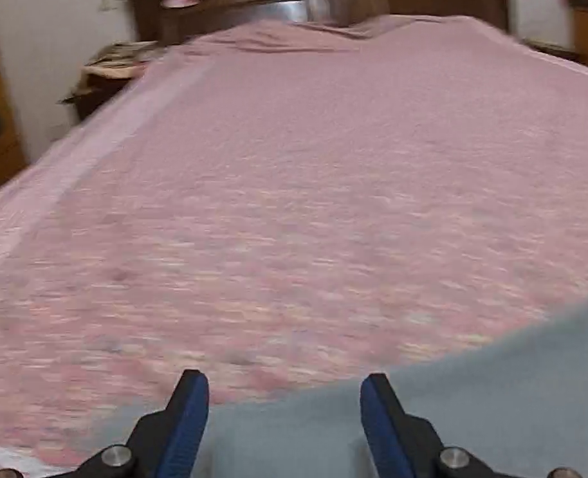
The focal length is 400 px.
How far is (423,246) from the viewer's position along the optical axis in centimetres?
22.4

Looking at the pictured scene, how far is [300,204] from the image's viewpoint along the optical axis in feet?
0.944

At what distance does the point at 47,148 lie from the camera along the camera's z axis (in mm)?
2281

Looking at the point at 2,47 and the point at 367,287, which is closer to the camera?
the point at 367,287

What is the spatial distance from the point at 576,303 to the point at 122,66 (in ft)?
6.604

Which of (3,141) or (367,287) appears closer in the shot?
(367,287)

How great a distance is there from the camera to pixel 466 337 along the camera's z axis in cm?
15.9

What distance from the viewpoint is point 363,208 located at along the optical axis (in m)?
0.270

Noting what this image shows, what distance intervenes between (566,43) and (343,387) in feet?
10.070

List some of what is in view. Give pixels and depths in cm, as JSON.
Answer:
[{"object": "cloth", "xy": [554, 419], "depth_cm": 11.6}]

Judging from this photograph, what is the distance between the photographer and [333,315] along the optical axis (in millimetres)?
183

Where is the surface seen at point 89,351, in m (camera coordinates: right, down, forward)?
(-0.107, 0.057, 0.180)

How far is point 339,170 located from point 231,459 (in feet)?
0.846

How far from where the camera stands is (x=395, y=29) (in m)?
1.604

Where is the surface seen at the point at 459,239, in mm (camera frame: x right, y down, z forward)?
(101, -2, 225)

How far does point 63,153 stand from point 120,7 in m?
1.903

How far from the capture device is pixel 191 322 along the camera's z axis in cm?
19.1

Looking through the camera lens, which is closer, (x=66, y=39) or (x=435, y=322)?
(x=435, y=322)
